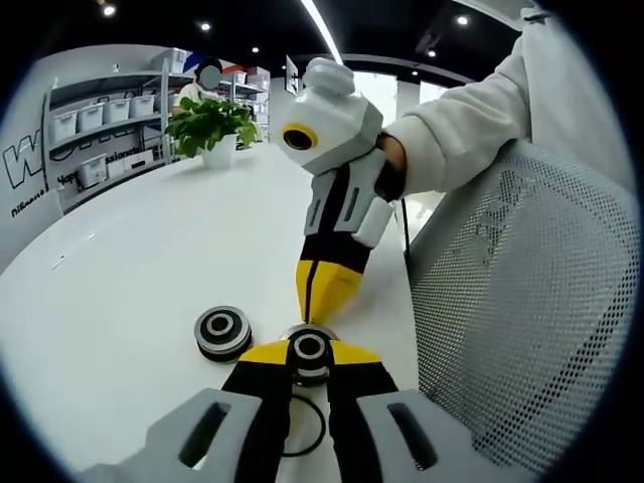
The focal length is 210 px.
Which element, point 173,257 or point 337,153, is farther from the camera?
point 173,257

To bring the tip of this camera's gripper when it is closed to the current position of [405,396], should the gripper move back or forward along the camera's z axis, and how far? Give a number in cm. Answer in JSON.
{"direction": "back", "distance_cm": 6.2}

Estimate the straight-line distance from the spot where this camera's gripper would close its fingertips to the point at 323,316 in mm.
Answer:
30

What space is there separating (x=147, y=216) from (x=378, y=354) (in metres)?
0.472

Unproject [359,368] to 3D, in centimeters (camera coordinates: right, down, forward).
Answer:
(1.8, 5.3, 7.8)

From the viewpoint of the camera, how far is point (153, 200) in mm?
429

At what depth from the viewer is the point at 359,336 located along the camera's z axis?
15.4 centimetres

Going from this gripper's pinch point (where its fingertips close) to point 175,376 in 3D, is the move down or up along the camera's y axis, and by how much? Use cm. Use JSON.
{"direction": "down", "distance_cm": 3.7}

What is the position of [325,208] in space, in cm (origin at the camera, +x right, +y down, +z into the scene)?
(0.7, -3.0, 17.4)

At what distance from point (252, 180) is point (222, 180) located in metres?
0.096

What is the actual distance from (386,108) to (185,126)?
216.92 inches

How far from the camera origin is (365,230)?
133 millimetres

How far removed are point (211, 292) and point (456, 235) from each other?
26.7 centimetres

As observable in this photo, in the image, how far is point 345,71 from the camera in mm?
115

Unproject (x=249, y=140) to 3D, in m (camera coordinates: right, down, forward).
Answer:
(-0.245, -0.379, 0.676)

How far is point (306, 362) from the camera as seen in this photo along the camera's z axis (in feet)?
0.388

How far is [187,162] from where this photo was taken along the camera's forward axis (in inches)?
38.01

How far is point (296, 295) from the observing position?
0.630 feet

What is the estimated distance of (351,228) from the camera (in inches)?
5.33

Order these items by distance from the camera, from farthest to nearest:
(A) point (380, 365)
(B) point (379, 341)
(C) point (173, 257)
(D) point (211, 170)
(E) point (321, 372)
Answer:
(D) point (211, 170) > (C) point (173, 257) > (B) point (379, 341) > (E) point (321, 372) > (A) point (380, 365)

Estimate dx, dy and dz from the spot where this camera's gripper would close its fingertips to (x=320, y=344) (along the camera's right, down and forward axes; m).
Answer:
(-0.001, 0.006, 0.011)

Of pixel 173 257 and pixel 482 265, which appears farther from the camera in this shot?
pixel 173 257

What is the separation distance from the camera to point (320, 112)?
0.401 ft

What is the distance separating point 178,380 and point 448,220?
0.307 m

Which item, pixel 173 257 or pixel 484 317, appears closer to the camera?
pixel 484 317

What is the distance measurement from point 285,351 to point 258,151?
1.268 m

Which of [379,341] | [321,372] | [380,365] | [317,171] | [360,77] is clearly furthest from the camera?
[360,77]
